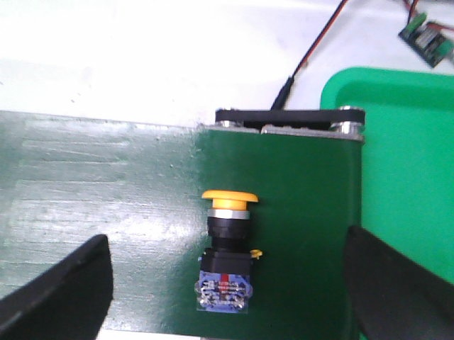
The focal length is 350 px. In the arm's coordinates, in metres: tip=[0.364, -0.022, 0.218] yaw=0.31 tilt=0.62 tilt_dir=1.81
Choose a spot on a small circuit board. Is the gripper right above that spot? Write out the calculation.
Small circuit board: pixel (434, 47)
Spot straight below the gripper: (225, 256)
Gap right in the picture ≈ 0.212 m
Gap up in the picture ≈ 0.194 m
Picture right, in the arm's axes = (cos(yaw), sin(yaw)) = (cos(0.31), sin(0.31)) = (0.952, 0.305)
Picture up, in the arm's axes = (-sin(yaw), cos(yaw)) = (-0.305, 0.952)
Move = gap right × picture right + gap up × picture up = 0.212 × (0.952, 0.305) + 0.194 × (-0.305, 0.952) = (0.143, 0.249) m
Target = tip + move = (0.364, -0.022) + (0.143, 0.249) = (0.507, 0.227) m
Length of the move = √(0.143² + 0.249²) = 0.287 m
Lined up (within 0.02 m)? 0.287 ≥ 0.02, so no
